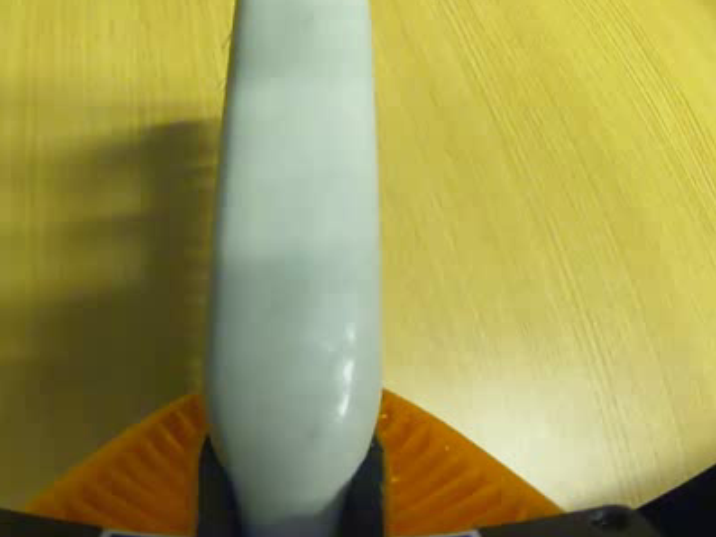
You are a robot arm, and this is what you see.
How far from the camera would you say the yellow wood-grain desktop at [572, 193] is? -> 286 mm
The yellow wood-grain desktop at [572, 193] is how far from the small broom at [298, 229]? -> 212 mm
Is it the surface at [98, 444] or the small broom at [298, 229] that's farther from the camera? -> the surface at [98, 444]
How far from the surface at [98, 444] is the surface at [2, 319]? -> 70 mm
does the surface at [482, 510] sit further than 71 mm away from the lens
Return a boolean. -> true
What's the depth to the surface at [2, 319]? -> 206 mm
